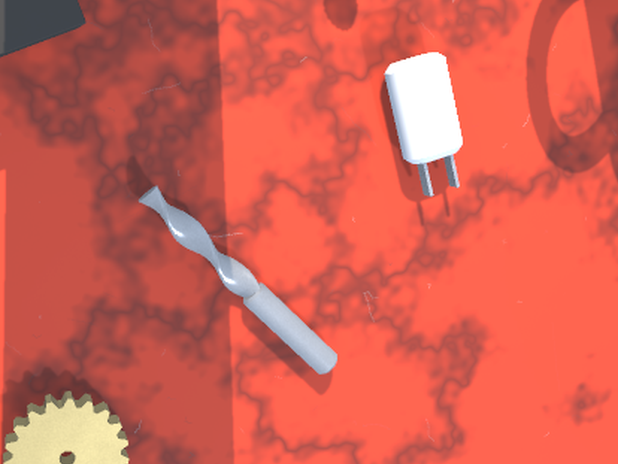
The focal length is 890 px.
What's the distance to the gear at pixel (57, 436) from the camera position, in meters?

0.351 m from the camera.

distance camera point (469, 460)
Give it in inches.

That's 16.9 in.

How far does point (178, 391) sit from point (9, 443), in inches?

Roughly 2.9 in.

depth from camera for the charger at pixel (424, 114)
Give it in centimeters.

It's roughly 37.3 cm from the lens.

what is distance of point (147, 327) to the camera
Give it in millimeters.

366 mm from the camera.

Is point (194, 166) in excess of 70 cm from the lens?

No

